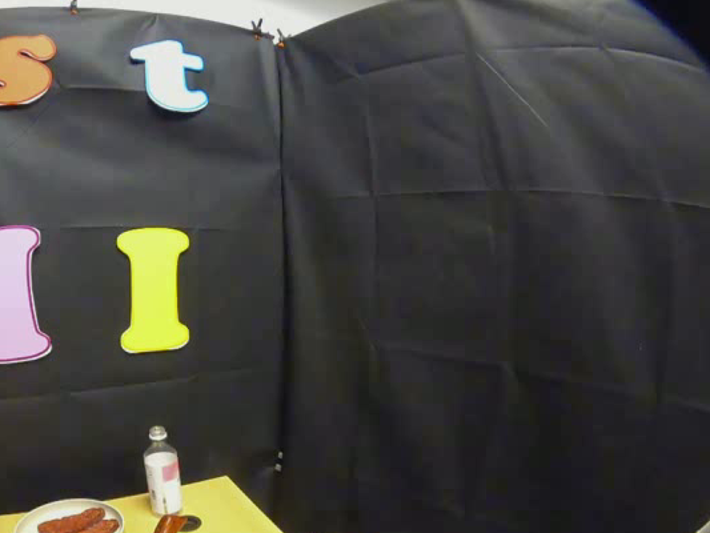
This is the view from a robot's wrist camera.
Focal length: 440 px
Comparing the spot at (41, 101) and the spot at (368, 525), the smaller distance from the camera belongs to the spot at (41, 101).
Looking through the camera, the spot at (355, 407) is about 0.906 metres away.
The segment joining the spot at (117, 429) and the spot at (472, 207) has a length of 0.891 metres.
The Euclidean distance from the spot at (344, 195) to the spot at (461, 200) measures 0.285 metres.
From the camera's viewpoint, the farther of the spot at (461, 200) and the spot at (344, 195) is the spot at (344, 195).
